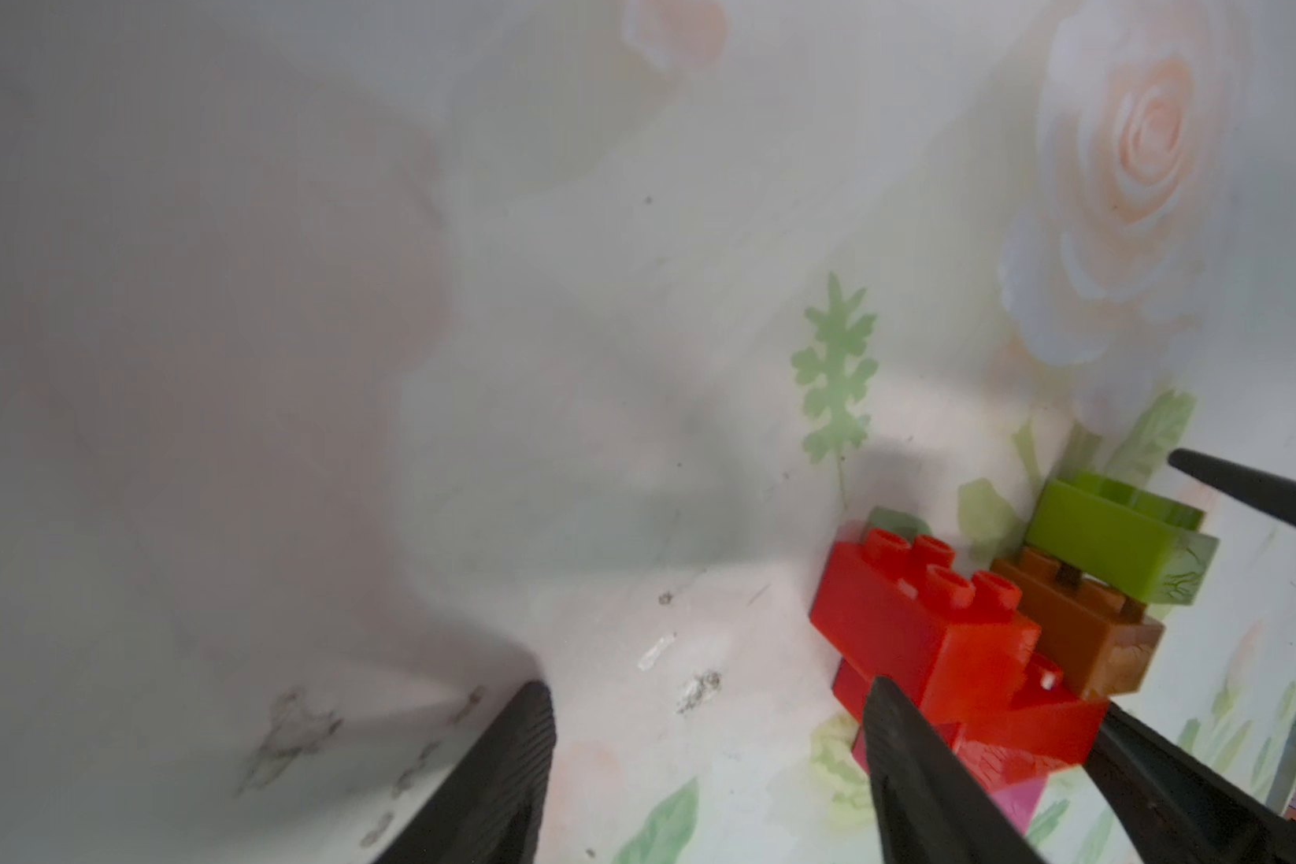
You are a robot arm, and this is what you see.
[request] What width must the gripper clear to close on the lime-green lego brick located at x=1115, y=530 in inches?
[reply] 1.1 inches
